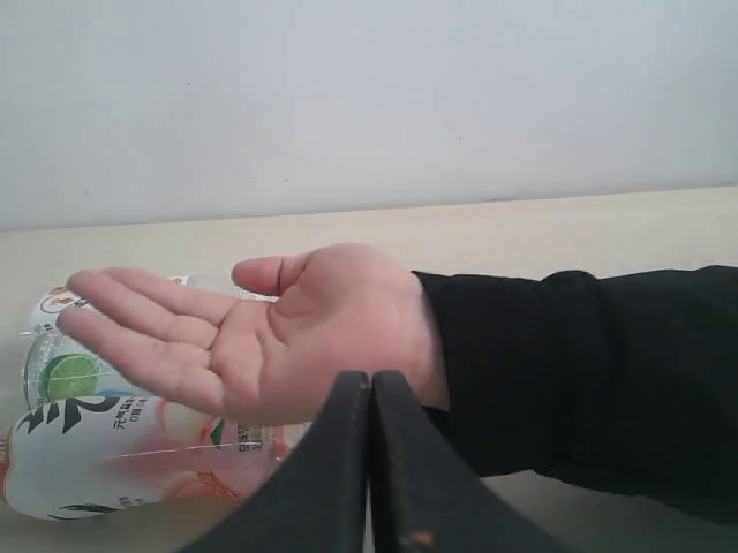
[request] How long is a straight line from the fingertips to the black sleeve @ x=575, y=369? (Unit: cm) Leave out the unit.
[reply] 11.7
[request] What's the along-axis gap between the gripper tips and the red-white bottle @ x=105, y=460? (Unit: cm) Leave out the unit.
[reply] 15.2
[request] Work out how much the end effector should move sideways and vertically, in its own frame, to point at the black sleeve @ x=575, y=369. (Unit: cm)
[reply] right 7.6, then down 3.9
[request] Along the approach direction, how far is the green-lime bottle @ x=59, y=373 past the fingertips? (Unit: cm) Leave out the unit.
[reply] 22.1
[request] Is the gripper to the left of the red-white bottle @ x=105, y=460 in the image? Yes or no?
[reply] no
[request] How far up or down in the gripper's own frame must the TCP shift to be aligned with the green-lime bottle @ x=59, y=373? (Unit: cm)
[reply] down 12.8
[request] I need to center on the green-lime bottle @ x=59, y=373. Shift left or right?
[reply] left
